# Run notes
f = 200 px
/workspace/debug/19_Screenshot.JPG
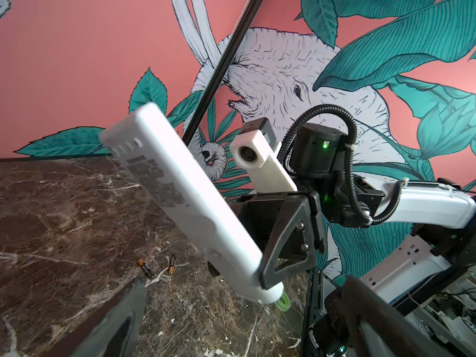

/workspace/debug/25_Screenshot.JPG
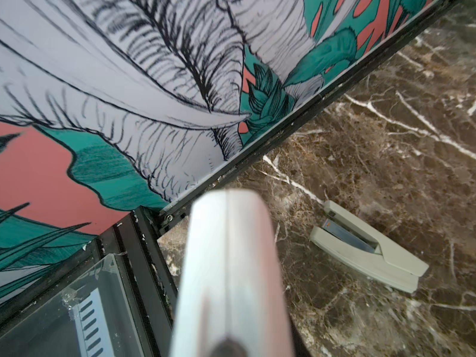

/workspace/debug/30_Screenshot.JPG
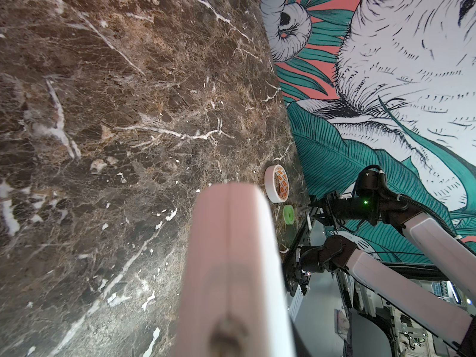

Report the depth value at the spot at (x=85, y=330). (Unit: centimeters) around 18.8 centimetres
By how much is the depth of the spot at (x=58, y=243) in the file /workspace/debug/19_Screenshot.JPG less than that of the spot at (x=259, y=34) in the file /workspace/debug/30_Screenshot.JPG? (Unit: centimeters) 24.4 centimetres
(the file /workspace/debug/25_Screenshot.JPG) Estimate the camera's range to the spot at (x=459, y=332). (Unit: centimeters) around 18.8 centimetres
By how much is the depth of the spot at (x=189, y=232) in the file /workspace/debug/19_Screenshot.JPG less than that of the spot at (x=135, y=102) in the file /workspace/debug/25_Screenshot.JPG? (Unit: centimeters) 5.0 centimetres
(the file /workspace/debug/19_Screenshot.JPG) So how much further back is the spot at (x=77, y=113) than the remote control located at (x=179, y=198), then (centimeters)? around 39.2 centimetres
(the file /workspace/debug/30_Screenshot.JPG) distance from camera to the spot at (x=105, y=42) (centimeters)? around 23.5 centimetres
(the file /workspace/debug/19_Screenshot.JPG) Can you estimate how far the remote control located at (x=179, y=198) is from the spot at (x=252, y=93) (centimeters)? around 76.2 centimetres
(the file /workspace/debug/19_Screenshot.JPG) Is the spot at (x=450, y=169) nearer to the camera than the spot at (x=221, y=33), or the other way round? the spot at (x=450, y=169)
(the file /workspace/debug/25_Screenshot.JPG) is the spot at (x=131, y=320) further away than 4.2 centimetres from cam yes
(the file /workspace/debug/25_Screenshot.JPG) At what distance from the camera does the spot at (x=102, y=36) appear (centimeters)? around 14.8 centimetres
